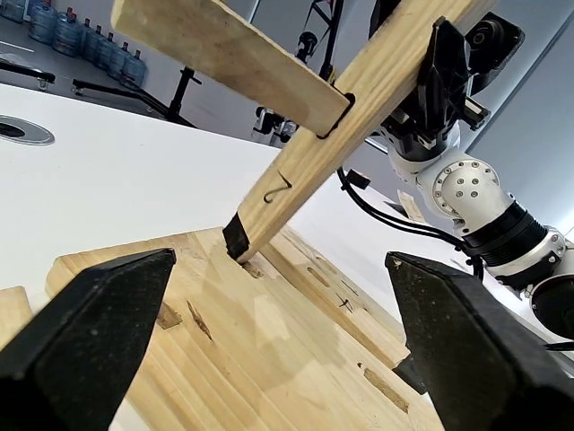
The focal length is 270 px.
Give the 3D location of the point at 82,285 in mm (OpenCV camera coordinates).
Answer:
(-46, 11, 62)

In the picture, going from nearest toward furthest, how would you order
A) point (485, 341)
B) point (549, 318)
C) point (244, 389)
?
point (485, 341)
point (244, 389)
point (549, 318)

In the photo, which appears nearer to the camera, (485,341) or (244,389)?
(485,341)

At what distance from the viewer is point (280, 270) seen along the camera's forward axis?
26.3cm

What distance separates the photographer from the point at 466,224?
275 millimetres

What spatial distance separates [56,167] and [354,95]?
27.5 cm

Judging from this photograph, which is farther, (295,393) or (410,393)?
(410,393)

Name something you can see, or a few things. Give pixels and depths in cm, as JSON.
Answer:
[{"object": "leg", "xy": [359, 100], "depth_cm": 17.7}, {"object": "board", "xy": [269, 359], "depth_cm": 15.9}]

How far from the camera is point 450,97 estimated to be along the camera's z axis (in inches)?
7.16

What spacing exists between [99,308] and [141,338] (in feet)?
0.07

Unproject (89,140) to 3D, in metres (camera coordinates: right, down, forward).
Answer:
(-0.238, -0.114, 0.329)

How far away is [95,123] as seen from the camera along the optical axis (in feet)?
1.23

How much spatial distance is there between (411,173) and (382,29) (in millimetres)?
147

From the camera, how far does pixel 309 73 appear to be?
0.15 m

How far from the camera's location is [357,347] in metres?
0.21

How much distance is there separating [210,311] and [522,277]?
29.4 cm

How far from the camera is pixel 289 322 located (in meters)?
0.20

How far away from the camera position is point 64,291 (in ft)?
0.20
